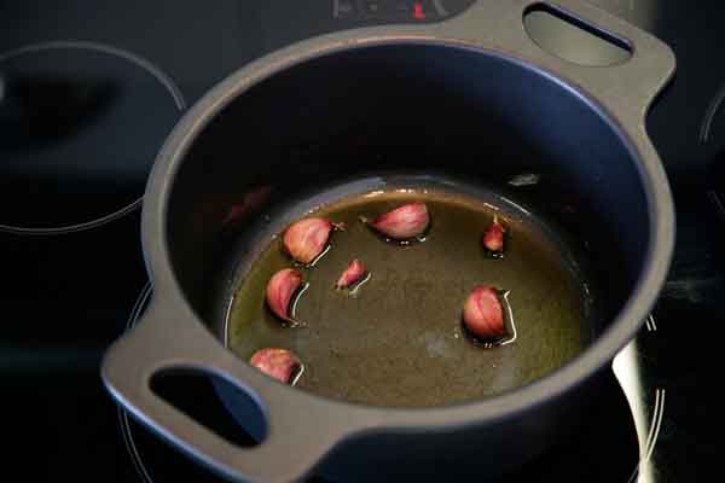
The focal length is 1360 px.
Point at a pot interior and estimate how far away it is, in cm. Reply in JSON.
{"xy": [405, 138], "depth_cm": 74.2}
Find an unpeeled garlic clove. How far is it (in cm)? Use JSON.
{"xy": [402, 221], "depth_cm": 72.1}
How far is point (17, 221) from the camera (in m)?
0.71
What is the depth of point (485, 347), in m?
0.67
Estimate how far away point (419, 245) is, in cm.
72.3
